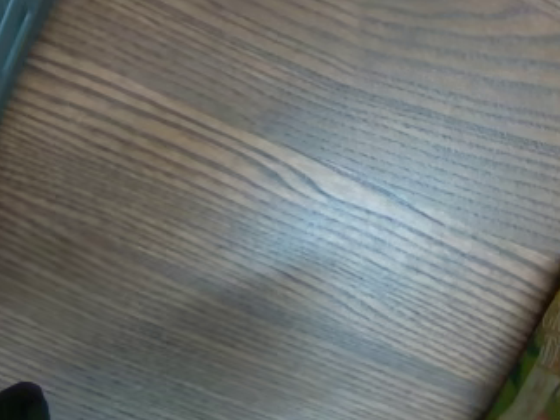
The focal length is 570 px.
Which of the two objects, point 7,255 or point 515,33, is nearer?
point 7,255

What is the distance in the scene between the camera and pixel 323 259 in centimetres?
27.3

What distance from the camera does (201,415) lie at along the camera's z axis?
0.27 meters

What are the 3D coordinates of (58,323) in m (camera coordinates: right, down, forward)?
(-0.099, 0.051, 0.263)

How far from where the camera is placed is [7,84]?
0.23 metres

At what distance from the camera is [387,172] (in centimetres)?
27.7

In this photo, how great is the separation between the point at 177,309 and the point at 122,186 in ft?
0.20

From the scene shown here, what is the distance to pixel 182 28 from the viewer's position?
272 millimetres

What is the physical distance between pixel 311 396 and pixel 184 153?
131 mm

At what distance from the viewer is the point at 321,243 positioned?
0.27m

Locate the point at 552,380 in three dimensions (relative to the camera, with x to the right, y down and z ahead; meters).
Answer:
(0.126, 0.079, 0.247)

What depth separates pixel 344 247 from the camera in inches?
10.79

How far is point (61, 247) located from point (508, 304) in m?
0.22

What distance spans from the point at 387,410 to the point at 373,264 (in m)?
0.07

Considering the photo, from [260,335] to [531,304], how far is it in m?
0.14

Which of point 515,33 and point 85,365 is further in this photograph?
point 515,33

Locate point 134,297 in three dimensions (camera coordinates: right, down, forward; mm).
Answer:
(-66, 40, 266)

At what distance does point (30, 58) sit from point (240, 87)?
9.5 cm

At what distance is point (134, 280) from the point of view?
26.6cm

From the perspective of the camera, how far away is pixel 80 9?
0.882ft
